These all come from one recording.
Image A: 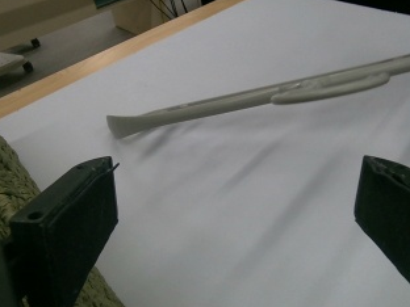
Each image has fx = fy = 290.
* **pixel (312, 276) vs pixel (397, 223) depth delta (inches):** 5.3
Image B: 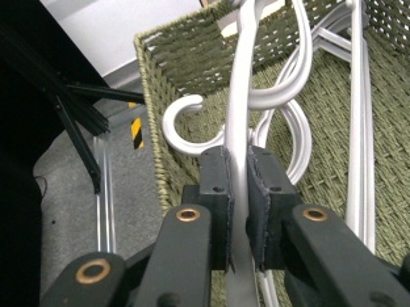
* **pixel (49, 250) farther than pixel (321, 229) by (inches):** 40.7
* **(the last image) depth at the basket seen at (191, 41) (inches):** 12.8
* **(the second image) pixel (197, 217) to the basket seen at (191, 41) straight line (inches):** 11.5
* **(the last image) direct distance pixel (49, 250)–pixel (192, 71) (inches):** 42.0
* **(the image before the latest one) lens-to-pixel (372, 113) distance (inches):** 13.1
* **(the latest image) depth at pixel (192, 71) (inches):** 13.9
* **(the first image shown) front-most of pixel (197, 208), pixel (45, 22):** pixel (197, 208)
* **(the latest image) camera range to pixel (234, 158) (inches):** 4.3
